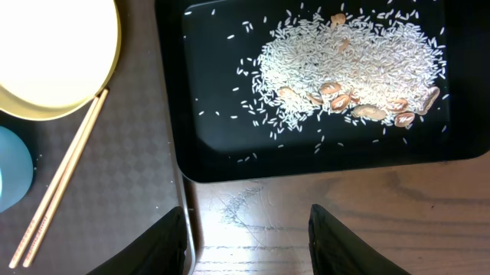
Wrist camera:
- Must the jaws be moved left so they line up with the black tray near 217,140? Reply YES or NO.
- YES
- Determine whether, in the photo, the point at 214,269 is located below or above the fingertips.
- In the photo, the point at 214,269 is below the fingertips.
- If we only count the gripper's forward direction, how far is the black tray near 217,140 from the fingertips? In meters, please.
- Looks like 0.17 m.
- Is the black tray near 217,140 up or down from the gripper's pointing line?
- Go down.
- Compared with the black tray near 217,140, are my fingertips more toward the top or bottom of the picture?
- The fingertips are nearer the bottom of the picture than the black tray near 217,140.
